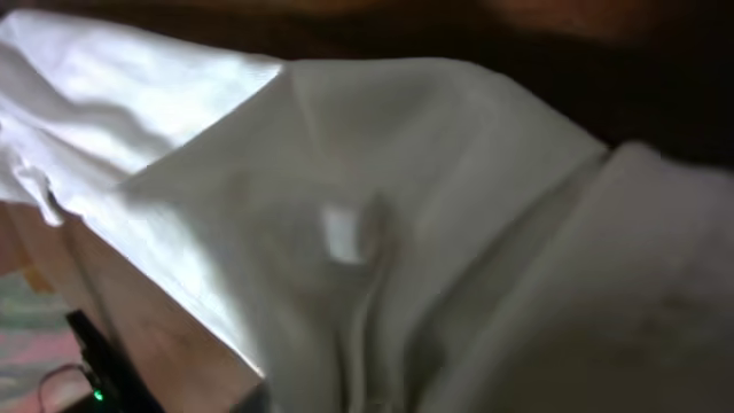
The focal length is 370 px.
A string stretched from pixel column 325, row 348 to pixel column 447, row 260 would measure 33 millimetres.
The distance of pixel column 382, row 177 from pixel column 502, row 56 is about 38 millimetres.
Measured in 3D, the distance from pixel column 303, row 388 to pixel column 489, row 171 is 55 millimetres.
